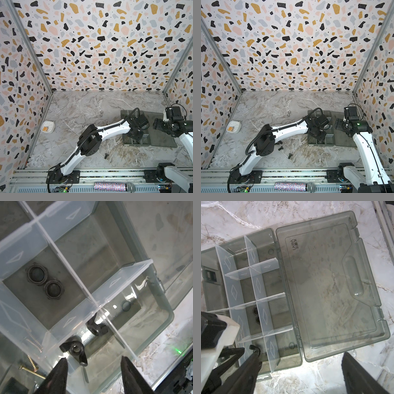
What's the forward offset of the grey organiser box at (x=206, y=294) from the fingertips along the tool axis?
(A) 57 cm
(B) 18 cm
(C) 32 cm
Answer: B
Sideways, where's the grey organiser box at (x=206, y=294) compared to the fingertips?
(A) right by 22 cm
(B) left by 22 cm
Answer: B
